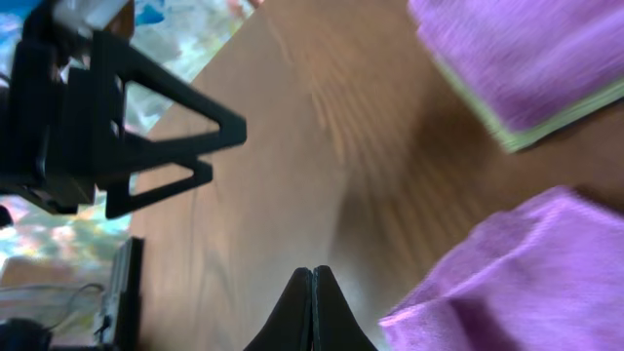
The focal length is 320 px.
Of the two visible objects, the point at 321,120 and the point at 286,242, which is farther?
the point at 321,120

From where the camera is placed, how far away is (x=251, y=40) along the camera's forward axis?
61.1 cm

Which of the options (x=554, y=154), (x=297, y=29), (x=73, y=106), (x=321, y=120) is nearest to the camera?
(x=73, y=106)

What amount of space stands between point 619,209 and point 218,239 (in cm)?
37.6

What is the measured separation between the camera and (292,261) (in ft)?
1.023

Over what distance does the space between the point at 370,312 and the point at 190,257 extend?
28.4cm

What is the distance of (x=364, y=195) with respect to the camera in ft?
0.947

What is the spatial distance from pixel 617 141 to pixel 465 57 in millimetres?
103

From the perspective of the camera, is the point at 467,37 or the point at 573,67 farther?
the point at 467,37

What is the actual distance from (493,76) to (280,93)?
0.306 metres

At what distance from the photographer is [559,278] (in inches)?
6.20

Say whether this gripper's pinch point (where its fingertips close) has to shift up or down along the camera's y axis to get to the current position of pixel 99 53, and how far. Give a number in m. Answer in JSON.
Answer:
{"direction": "up", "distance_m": 0.087}

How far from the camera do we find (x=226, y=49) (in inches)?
26.73

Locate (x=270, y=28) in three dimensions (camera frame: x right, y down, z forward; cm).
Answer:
(-7.0, -26.5, 57.5)

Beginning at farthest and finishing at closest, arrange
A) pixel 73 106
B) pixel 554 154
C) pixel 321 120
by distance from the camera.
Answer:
pixel 321 120 → pixel 554 154 → pixel 73 106

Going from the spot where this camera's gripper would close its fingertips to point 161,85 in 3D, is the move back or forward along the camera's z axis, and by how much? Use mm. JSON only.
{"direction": "forward", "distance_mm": 53}

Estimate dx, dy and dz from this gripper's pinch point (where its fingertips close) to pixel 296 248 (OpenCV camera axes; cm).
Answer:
(-1.2, 3.9, 21.9)

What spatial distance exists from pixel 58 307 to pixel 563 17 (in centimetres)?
178.3

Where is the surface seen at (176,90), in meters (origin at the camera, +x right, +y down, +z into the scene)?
(-0.063, -0.040, 0.151)

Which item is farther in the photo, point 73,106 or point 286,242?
point 286,242

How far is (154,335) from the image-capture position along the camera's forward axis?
0.410 meters

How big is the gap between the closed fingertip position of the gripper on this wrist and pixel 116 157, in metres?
0.096

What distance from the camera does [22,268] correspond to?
4.412 ft

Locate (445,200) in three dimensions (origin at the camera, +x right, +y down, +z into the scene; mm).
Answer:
(103, 20, 238)

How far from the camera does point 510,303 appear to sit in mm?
169

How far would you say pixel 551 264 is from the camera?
162 mm

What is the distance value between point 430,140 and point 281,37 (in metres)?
0.365
